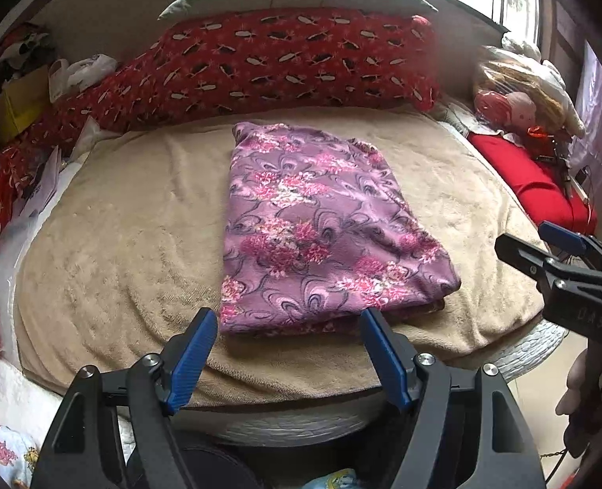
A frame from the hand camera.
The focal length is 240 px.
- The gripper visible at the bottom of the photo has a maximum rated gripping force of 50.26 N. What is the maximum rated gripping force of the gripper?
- 50.26 N
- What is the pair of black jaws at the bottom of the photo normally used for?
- It is normally used for grasping and holding objects.
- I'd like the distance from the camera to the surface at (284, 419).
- Around 20.1 centimetres.
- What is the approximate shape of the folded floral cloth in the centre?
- Roughly rectangular
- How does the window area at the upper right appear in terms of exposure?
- Very bright and overexposed
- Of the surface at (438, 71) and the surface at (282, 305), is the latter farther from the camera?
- no
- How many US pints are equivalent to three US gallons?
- Three US gallons are equivalent to 24 US pints.
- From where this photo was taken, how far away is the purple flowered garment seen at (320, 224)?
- Close to 23.2 centimetres.
